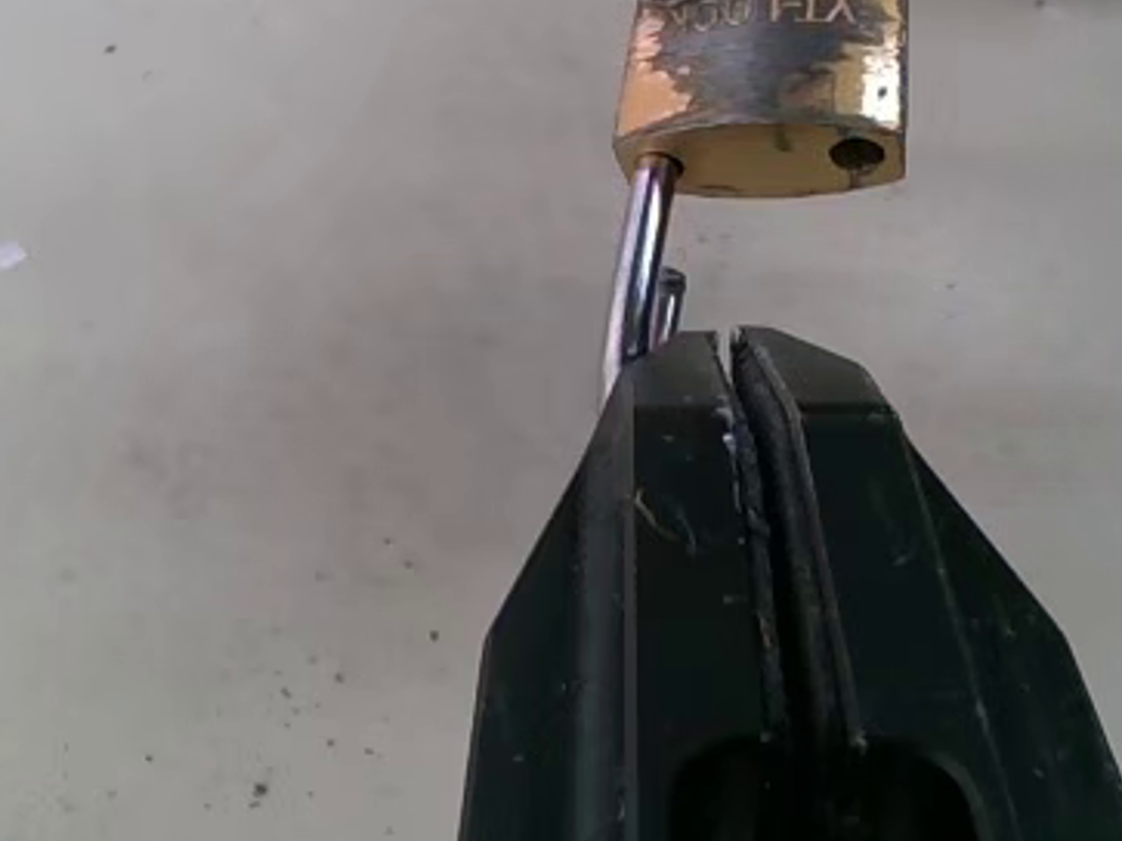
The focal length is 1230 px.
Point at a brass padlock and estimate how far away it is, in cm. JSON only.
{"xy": [761, 97], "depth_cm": 10.2}
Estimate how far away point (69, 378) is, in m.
0.188
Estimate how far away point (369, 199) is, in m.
0.216
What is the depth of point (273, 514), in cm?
17.5
